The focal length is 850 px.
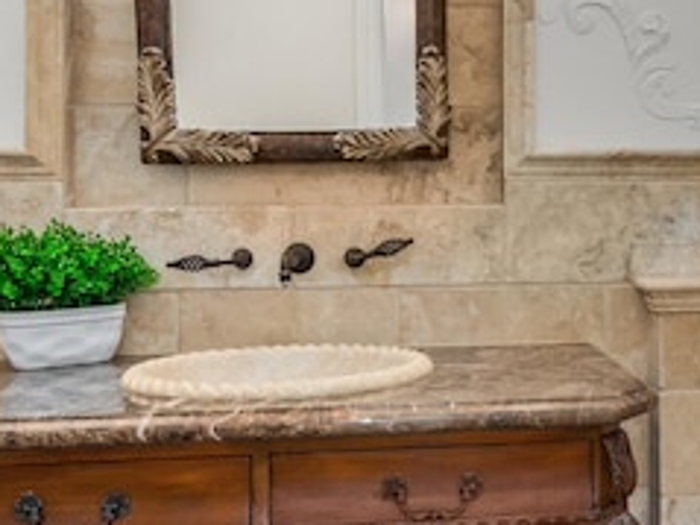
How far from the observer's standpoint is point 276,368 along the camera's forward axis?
1.57 meters

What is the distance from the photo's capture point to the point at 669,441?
1573 mm

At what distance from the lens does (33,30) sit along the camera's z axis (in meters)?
1.70

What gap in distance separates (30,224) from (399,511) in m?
0.92

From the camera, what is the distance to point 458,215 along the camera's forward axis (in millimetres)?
1656

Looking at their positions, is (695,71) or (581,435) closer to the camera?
(581,435)

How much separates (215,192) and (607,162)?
2.52 ft

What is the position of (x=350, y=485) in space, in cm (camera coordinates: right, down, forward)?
(1, 30, 121)

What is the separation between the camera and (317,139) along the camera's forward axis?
5.48 ft

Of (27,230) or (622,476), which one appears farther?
(27,230)

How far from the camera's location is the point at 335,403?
120 cm

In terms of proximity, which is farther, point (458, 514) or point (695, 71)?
point (695, 71)

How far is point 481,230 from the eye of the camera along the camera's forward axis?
1.65 meters

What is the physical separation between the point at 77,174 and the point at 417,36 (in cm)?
70

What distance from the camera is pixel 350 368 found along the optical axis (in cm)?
155

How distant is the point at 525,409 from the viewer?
116 cm

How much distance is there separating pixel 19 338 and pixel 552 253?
946 millimetres

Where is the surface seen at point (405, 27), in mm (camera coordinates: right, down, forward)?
(118, -461, 1651)

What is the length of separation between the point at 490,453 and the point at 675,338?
1.92ft

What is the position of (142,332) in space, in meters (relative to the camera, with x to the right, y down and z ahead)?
(-0.37, 0.13, 1.72)

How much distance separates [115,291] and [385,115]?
58 cm
